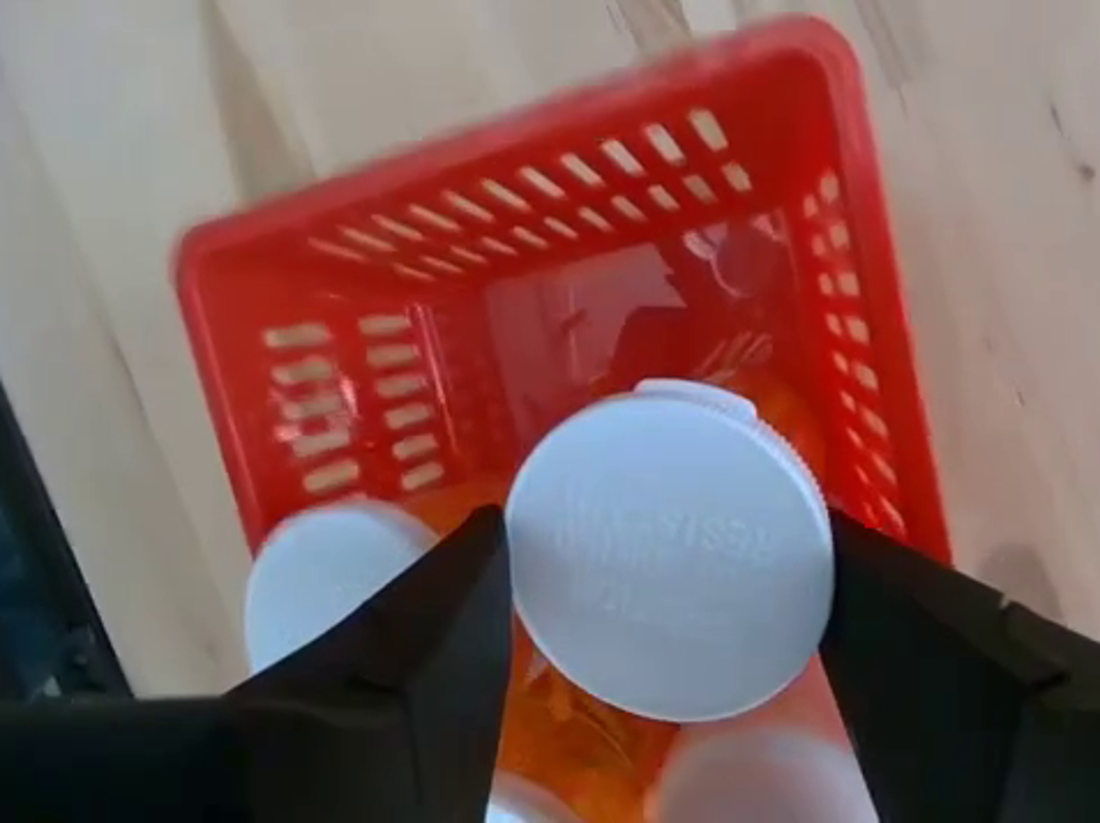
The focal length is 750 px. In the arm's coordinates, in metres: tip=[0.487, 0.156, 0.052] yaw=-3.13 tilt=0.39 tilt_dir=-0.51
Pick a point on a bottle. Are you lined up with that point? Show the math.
Bottle: pixel (669, 547)
Going straight down, the gripper lands at: (672, 538)
Error right in the picture ≈ 0.004 m
Error up in the picture ≈ 0.004 m
Picture right, in the arm's axes = (cos(yaw), sin(yaw)) = (cos(-3.13), sin(-3.13)) = (-1.000, -0.012)
Picture up, in the arm's axes = (-sin(yaw), cos(yaw)) = (0.012, -1.000)
Move = error right · picture right + error up · picture up = 0.004 · (-1.000, -0.012) + 0.004 · (0.012, -1.000) = (-0.004, -0.004) m
Goal = tip + move = (0.487, 0.156) + (-0.004, -0.004) = (0.483, 0.152) m
Distance to move = √((-0.004)² + (-0.004)²) = 0.006 m
Lined up (within 0.02 m)? 0.006 < 0.02, so yes
